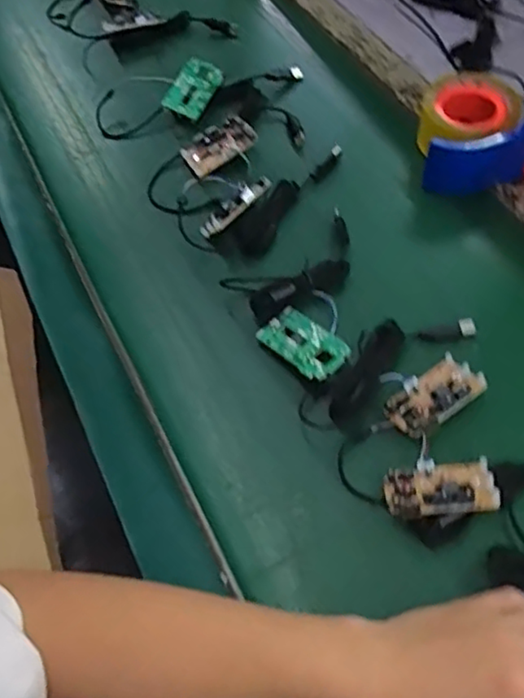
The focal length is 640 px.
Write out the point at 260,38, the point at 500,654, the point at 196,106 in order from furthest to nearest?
the point at 260,38, the point at 196,106, the point at 500,654

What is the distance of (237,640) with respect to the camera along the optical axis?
1.333ft

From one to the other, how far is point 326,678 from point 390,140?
579 millimetres

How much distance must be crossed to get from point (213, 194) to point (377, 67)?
0.299m

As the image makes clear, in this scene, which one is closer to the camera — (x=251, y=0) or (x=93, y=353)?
(x=93, y=353)

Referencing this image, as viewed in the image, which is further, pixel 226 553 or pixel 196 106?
pixel 196 106

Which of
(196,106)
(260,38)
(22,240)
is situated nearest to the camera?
(22,240)

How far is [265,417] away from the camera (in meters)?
0.546

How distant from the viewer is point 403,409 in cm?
52.3

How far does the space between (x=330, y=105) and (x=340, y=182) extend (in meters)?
0.133

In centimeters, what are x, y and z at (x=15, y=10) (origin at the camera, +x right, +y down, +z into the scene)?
(-36.7, -50.2, 95.1)

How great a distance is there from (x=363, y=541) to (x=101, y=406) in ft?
0.798

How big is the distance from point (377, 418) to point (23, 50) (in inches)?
27.94

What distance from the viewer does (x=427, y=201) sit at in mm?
719

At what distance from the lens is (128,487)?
50.8cm

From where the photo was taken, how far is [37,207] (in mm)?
689

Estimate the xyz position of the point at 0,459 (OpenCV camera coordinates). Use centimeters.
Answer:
(-25.9, 10.9, 63.1)

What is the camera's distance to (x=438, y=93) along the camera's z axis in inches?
27.01

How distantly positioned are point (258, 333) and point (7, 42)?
62.5cm

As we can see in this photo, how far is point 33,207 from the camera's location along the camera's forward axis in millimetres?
688

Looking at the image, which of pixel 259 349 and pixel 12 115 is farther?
pixel 12 115

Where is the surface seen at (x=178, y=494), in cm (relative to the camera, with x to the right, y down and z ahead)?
(-6.7, 11.7, 51.5)

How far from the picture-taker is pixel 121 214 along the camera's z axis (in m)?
0.708
